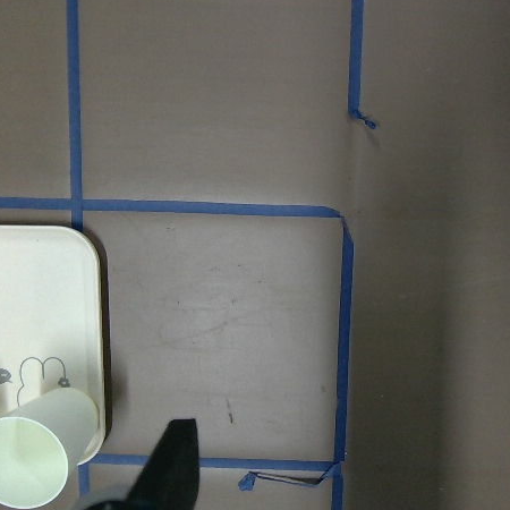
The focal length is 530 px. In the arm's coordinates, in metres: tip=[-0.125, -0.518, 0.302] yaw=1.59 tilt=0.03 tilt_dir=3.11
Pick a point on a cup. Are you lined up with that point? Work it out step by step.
Cup: at (26, 452)
Where the gripper would land: (338, 276)
Error right in the image ≈ -0.275 m
Error up in the image ≈ -0.144 m
Image right, in the arm's axes = (cos(yaw), sin(yaw)) = (cos(1.59), sin(1.59)) = (-0.019, 1.000)
Image up, in the arm's axes = (-sin(yaw), cos(yaw)) = (-1.000, -0.019)
Move = error right × image right + error up × image up = -0.275 × (-0.019, 1.000) + (-0.144) × (-1.000, -0.019) = (0.149, -0.272) m
Goal = tip + move = (-0.125, -0.518) + (0.149, -0.272) = (0.024, -0.790) m
Distance to move = √(0.149² + (-0.272)²) = 0.310 m
Lined up (within 0.02 m)? 0.310 ≥ 0.02, so no
